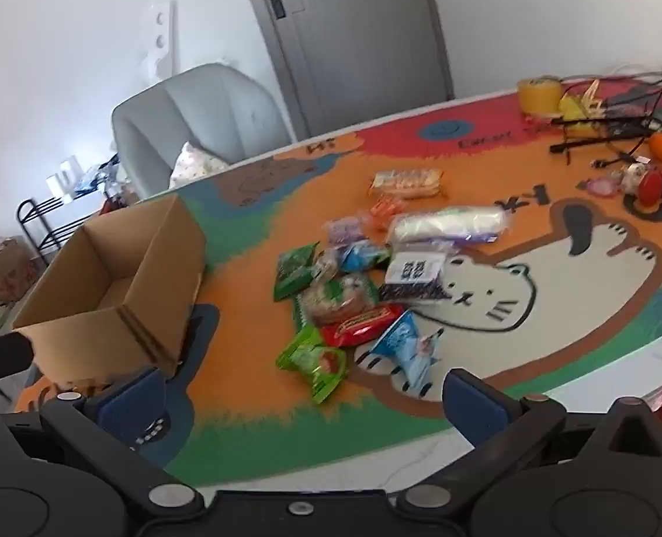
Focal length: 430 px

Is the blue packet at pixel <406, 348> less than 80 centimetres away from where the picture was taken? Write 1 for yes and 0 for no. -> 1
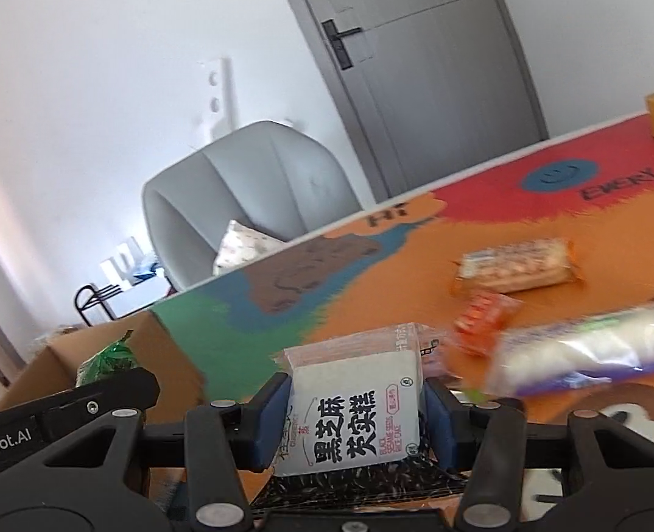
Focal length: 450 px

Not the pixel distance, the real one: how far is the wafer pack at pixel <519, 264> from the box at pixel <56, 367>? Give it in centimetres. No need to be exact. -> 42 centimetres.
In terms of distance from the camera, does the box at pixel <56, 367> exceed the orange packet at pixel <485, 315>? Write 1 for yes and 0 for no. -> 1
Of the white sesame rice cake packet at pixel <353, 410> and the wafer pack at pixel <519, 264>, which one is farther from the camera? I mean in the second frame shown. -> The wafer pack.
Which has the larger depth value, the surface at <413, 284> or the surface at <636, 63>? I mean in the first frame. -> The surface at <636, 63>.
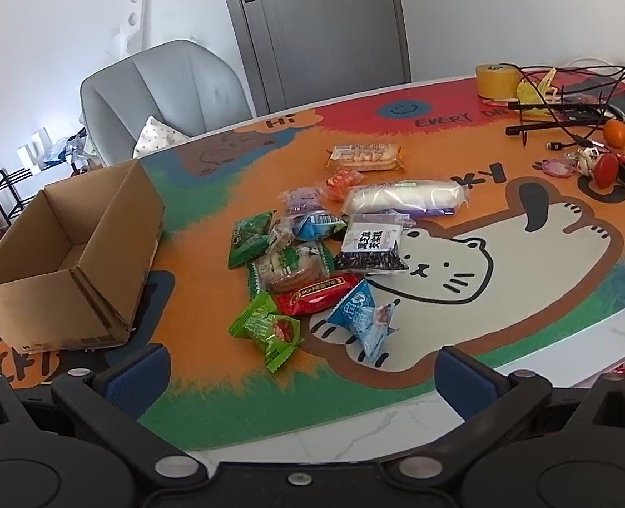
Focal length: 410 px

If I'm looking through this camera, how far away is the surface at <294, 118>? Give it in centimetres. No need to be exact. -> 72 centimetres.
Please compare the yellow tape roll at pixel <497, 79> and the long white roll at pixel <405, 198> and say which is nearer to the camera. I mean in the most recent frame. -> The long white roll.
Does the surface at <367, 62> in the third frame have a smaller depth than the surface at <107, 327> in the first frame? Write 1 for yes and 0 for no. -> 0
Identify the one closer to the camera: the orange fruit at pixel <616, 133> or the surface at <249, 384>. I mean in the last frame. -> The surface at <249, 384>.
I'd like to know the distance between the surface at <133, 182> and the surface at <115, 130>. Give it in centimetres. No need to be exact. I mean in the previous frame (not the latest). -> 27 centimetres.
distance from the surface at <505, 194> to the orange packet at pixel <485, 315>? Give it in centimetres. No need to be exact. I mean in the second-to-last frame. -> 25 centimetres.
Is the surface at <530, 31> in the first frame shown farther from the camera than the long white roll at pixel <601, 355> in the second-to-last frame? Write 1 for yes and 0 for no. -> 1
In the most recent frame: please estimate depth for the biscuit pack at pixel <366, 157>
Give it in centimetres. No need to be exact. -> 50 centimetres.
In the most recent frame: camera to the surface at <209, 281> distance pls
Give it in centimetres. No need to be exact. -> 41 centimetres.
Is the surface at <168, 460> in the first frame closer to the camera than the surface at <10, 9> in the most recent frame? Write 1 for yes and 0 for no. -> 1
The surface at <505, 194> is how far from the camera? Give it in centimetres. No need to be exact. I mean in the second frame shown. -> 48 centimetres.
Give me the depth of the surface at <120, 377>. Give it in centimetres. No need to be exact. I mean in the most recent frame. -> 10 centimetres.
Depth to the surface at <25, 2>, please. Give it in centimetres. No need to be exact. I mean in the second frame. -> 165 centimetres.
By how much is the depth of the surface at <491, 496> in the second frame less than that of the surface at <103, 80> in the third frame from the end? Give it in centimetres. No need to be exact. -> 179 centimetres.
